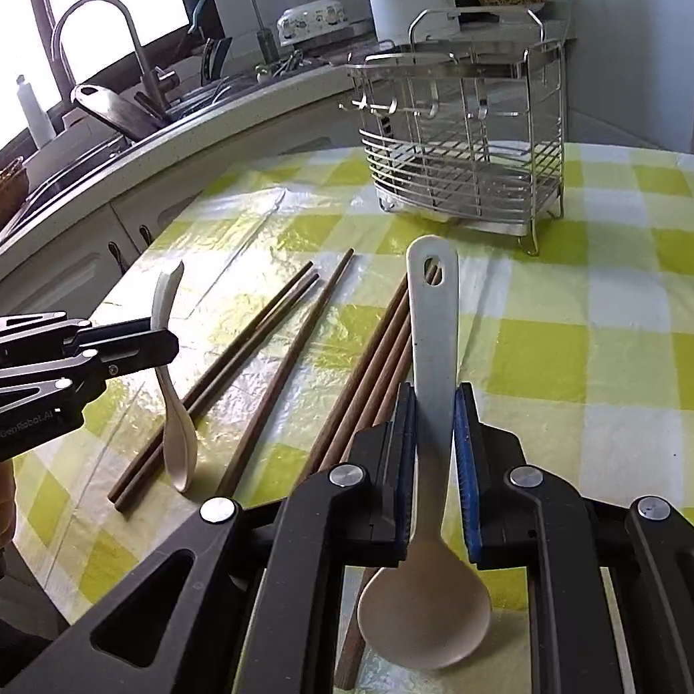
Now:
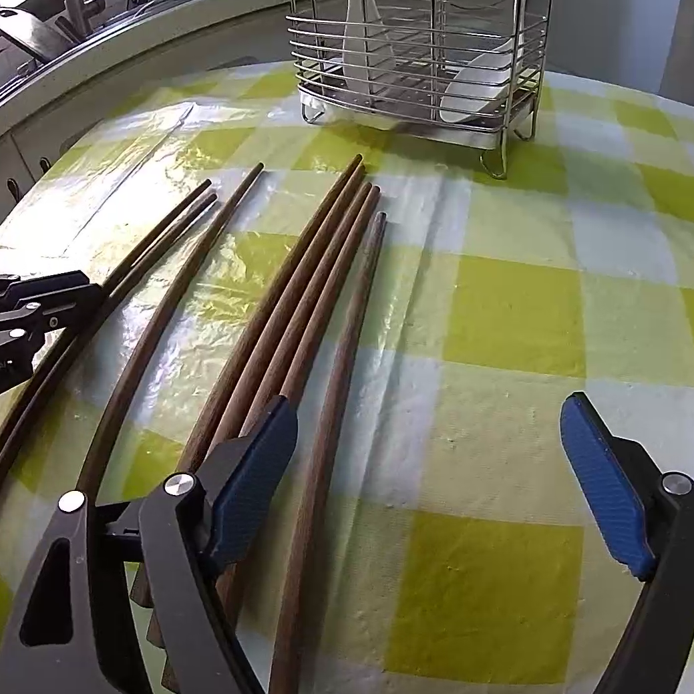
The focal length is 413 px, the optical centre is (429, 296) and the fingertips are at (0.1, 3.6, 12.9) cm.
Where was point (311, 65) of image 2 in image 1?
[383, 171]
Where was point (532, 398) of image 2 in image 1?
[546, 417]
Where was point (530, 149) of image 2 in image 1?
[560, 226]
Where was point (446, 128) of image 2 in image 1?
[489, 221]
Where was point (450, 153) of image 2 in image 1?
[495, 239]
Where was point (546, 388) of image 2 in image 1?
[556, 410]
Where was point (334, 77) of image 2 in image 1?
[402, 182]
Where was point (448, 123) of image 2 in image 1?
[490, 218]
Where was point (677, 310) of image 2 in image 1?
[667, 350]
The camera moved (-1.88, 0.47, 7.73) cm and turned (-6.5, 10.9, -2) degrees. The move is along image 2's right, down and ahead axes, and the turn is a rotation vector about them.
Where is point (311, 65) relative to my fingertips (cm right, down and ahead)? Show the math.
Same point in image 1: (383, 171)
Lens distortion: too large to triangulate
Estimated depth ≈ 24.1 cm
Right of the camera ≈ -8.1 cm
Down from the camera ≈ -15.8 cm
From the fingertips = (right, down, depth) - fingertips = (-8.1, -15.8, 24.1) - (0.1, 3.6, 12.9) = (-8.2, -19.4, 11.2) cm
Between the fingers? no
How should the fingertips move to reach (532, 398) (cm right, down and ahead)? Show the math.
Same point in image 1: (546, 417)
Lens distortion: small
Corrected for the turn = (546, 417) rotated by (6.5, -10.9, 2) degrees = (459, 367)
Disparity in x = 459 - 532 = -73 px
Pixels from centre = 459 - 429 = 30 px
Depth = (focal length × move right - pixels from centre × move ahead) / disparity = (413 × (-1.88) - 30 × 7.73) / (-73) = (-776.44 - 231.9) / (-73) = -1008.34 / (-73) = 13.8 cm
Right of the camera ≈ 3.6 cm
Down from the camera ≈ 3.6 cm
From the fingertips = (right, down, depth) - fingertips = (3.6, 3.6, 13.8) - (0.1, 3.6, 12.9) = (3.5, 0.0, 0.9) cm
Between the fingers? maybe
